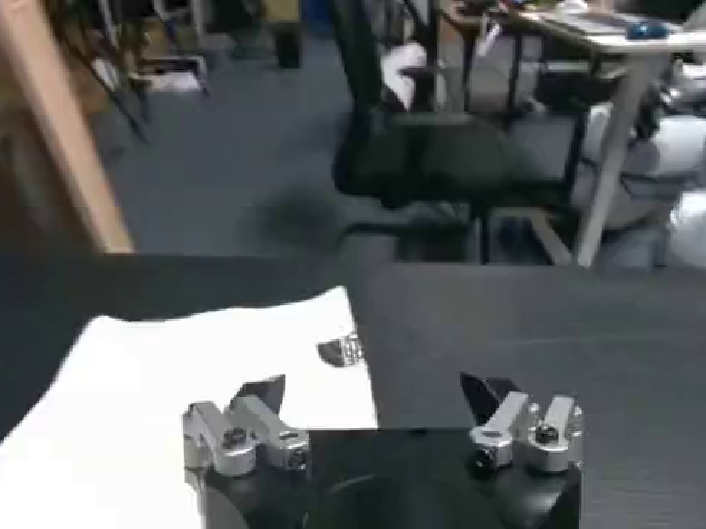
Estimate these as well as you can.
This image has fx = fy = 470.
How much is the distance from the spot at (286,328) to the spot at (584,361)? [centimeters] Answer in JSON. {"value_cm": 19.0}
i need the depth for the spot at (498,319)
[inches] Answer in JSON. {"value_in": 12.5}
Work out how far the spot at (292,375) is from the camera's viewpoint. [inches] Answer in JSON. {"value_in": 11.1}
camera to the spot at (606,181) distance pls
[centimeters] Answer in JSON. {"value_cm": 145.8}
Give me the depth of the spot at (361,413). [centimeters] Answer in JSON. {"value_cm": 25.6}
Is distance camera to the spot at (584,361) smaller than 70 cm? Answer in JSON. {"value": true}
